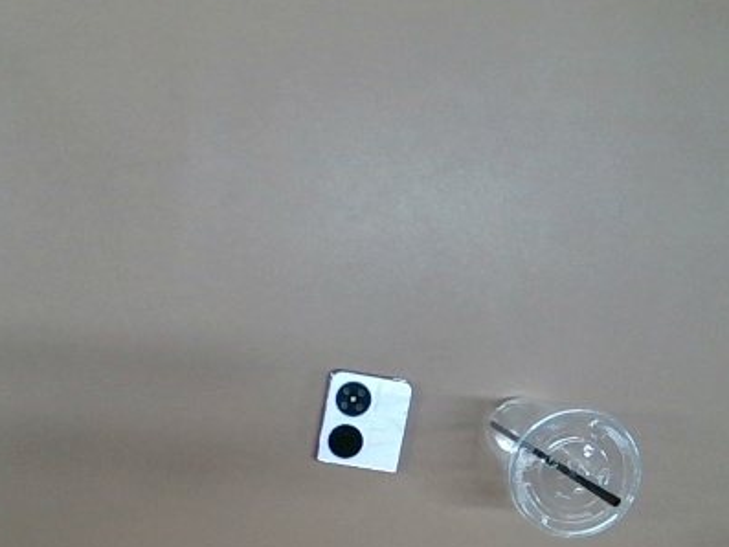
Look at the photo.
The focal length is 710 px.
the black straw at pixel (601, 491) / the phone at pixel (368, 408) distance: 211 millimeters.
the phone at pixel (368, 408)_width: 73 millimeters.
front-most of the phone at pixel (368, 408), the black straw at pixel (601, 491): The black straw.
